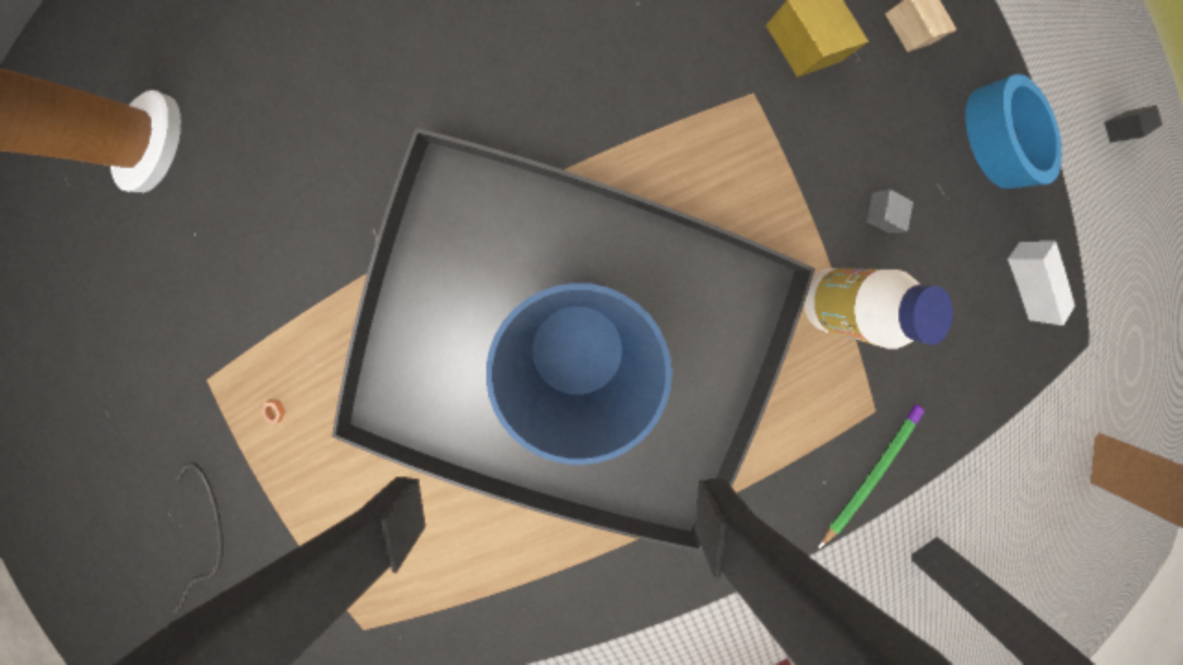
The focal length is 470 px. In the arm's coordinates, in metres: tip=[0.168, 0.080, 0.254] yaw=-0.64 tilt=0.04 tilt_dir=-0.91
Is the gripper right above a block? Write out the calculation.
Block: pixel (816, 34)
Spot straight below the gripper: (564, 373)
Error right in the image ≈ 0.163 m
Error up in the image ≈ 0.223 m
Image right, in the arm's axes = (cos(yaw), sin(yaw)) = (cos(-0.64), sin(-0.64)) = (0.802, -0.597)
Image up, in the arm's axes = (-sin(yaw), cos(yaw)) = (0.597, 0.802)
Move = error right · image right + error up · image up = 0.163 · (0.802, -0.597) + 0.223 · (0.597, 0.802) = (0.264, 0.082) m
Goal = tip + move = (0.168, 0.080) + (0.264, 0.082) = (0.432, 0.162) m
Distance to move = √(0.264² + 0.082²) = 0.276 m
Lined up (within 0.02 m)? 0.276 ≥ 0.02, so no
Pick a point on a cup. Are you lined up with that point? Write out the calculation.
Cup: pixel (579, 374)
Spot straight below the gripper: (564, 373)
Error right in the image ≈ 0.009 m
Error up in the image ≈ -0.001 m
Image right, in the arm's axes = (cos(yaw), sin(yaw)) = (cos(-0.64), sin(-0.64)) = (0.802, -0.597)
Image up, in the arm's axes = (-sin(yaw), cos(yaw)) = (0.597, 0.802)
Move = error right · image right + error up · image up = 0.009 · (0.802, -0.597) + (-0.001) · (0.597, 0.802) = (0.007, -0.006) m
Goal = tip + move = (0.168, 0.080) + (0.007, -0.006) = (0.175, 0.074) m
Distance to move = √(0.007² + (-0.006)²) = 0.009 m
Lined up (within 0.02 m)? 0.009 < 0.02, so yes
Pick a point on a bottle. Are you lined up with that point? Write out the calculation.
Bottle: pixel (878, 307)
Spot straight below the gripper: (564, 373)
Error right in the image ≈ 0.167 m
Error up in the image ≈ 0.047 m
Image right, in the arm's axes = (cos(yaw), sin(yaw)) = (cos(-0.64), sin(-0.64)) = (0.802, -0.597)
Image up, in the arm's axes = (-sin(yaw), cos(yaw)) = (0.597, 0.802)
Move = error right · image right + error up · image up = 0.167 · (0.802, -0.597) + 0.047 · (0.597, 0.802) = (0.162, -0.062) m
Goal = tip + move = (0.168, 0.080) + (0.162, -0.062) = (0.330, 0.018) m
Distance to move = √(0.162² + (-0.062)²) = 0.173 m
Lined up (within 0.02 m)? 0.173 ≥ 0.02, so no
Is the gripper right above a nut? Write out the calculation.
Nut: pixel (268, 411)
Spot straight below the gripper: (564, 373)
Error right in the image ≈ -0.226 m
Error up in the image ≈ -0.031 m
Image right, in the arm's axes = (cos(yaw), sin(yaw)) = (cos(-0.64), sin(-0.64)) = (0.802, -0.597)
Image up, in the arm's axes = (-sin(yaw), cos(yaw)) = (0.597, 0.802)
Move = error right · image right + error up · image up = -0.226 · (0.802, -0.597) + (-0.031) · (0.597, 0.802) = (-0.200, 0.110) m
Goal = tip + move = (0.168, 0.080) + (-0.200, 0.110) = (-0.032, 0.190) m
Distance to move = √((-0.200)² + 0.110²) = 0.228 m
Lined up (within 0.02 m)? 0.228 ≥ 0.02, so no
